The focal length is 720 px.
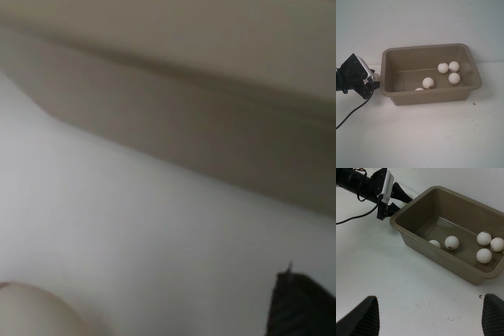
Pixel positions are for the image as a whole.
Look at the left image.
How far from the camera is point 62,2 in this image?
0.089 metres

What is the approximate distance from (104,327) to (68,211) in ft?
0.105

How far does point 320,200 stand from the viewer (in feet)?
0.506

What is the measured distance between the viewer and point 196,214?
0.556ft

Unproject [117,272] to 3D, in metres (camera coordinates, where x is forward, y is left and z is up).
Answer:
(0.164, 0.011, -0.024)

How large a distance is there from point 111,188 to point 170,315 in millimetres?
37

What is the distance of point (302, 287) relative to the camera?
112mm

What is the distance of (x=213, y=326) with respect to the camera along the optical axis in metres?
0.154

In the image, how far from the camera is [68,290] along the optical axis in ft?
0.536

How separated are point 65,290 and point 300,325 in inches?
2.87

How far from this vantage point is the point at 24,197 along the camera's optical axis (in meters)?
0.180

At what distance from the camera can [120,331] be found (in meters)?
0.156

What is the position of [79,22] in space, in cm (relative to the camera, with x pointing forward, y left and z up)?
(8.7, 1.1, 1.8)
